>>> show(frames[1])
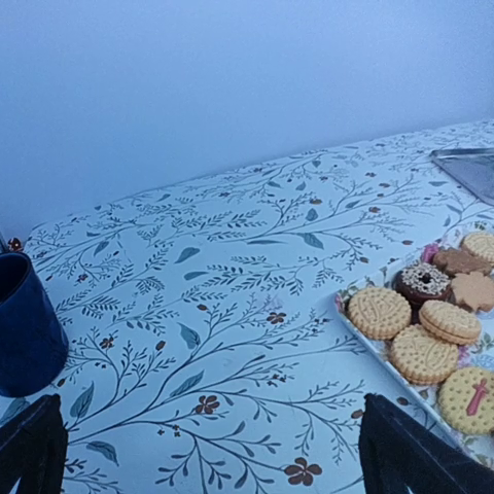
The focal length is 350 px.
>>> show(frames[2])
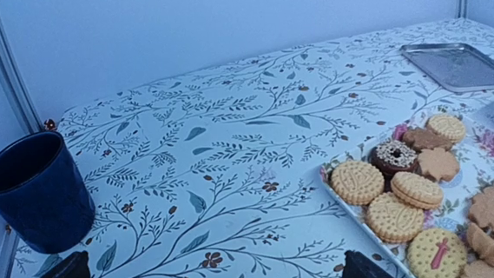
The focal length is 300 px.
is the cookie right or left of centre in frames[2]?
right
